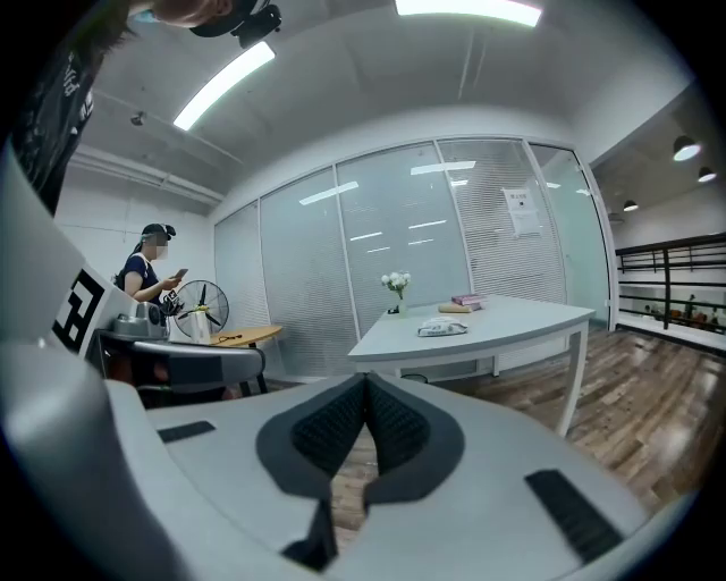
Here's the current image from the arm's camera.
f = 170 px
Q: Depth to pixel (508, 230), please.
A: about 1.28 m
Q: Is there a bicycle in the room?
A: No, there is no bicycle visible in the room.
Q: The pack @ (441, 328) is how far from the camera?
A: about 0.61 m
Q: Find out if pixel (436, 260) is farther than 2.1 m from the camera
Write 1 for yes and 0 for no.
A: 0
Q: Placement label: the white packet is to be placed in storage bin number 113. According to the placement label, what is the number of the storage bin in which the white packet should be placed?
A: Bin number 113.
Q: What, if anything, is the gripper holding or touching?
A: The gripper is not holding or touching any object.
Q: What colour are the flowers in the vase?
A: The flowers in the vase are white.
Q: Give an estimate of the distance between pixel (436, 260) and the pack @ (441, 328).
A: about 1.01 m
